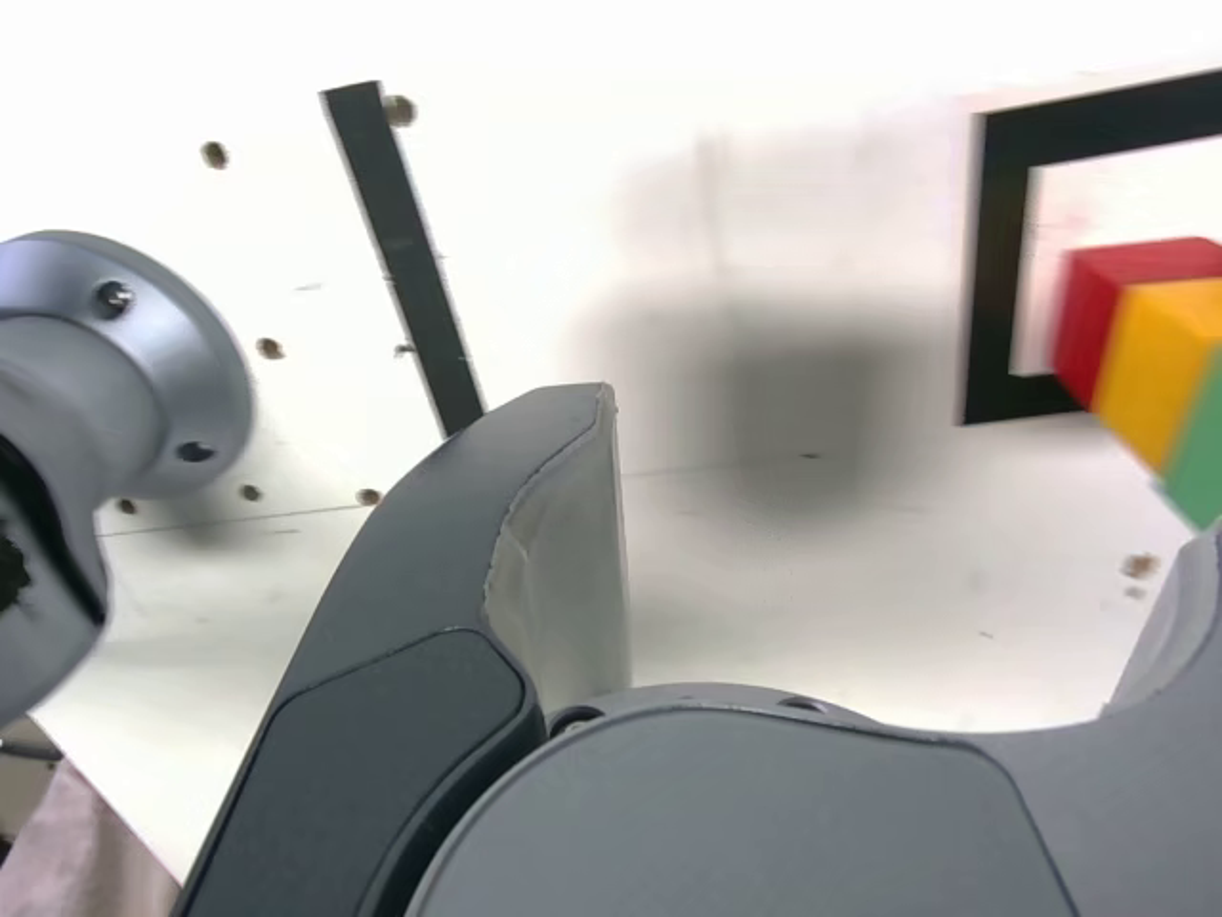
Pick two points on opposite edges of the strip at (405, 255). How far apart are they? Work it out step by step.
Actual span ~ 1.9 cm
Edges: (382, 265), (432, 246)
Apparent span = sqrt((432 - 382)**2 + (265 - 246)**2) = 53 px
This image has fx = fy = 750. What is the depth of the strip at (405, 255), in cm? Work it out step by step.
Distance = focal length * actual span / apparent span = 750 * 1.9 / 53 = 26.9 cm
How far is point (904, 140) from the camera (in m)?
0.221
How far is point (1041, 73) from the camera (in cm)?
20.9
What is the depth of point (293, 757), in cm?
6.5
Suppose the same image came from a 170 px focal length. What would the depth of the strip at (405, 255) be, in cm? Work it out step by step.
Distance = focal length * actual span / apparent span = 170 * 1.9 / 53 = 6.1 cm
